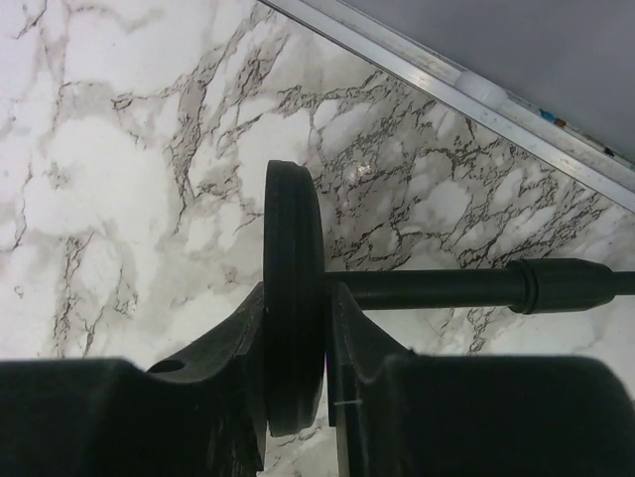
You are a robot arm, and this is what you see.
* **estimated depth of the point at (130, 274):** 9.2 inches
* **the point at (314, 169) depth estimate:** 8.4 inches
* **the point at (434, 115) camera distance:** 8.0 inches
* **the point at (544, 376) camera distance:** 1.3 inches
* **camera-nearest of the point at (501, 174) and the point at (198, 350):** The point at (198, 350)
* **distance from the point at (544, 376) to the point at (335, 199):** 7.3 inches
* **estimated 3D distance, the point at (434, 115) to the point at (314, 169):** 2.7 inches
